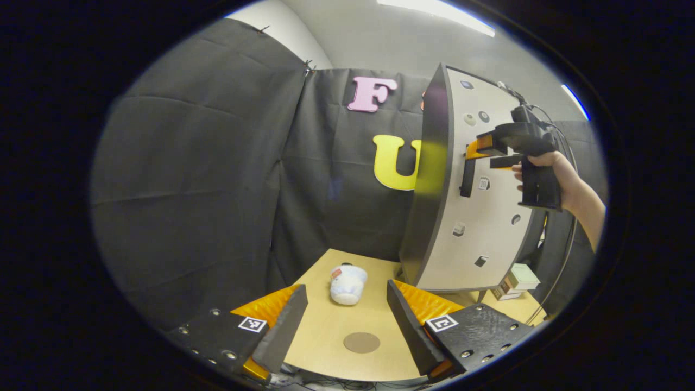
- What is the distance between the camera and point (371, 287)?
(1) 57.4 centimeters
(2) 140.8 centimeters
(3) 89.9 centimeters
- (1) 57.4 centimeters
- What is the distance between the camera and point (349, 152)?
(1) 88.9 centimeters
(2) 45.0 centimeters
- (1) 88.9 centimeters
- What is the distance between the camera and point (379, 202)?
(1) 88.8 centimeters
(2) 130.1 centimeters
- (1) 88.8 centimeters
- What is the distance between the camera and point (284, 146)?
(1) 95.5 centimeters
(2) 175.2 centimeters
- (1) 95.5 centimeters
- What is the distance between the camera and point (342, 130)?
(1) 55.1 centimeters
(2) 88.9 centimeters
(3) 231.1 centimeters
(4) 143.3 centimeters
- (2) 88.9 centimeters
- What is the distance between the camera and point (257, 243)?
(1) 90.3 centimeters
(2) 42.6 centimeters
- (1) 90.3 centimeters
